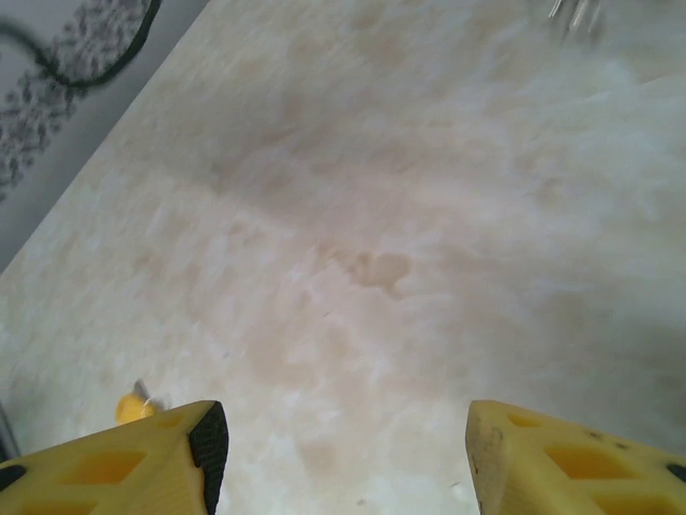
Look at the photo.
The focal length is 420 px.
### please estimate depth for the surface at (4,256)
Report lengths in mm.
580 mm

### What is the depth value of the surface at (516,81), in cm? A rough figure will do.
28 cm

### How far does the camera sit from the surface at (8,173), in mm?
559 mm

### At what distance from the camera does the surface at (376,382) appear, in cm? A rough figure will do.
23 cm

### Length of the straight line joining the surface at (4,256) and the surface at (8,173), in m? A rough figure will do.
0.12 m

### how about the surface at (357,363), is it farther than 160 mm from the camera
yep

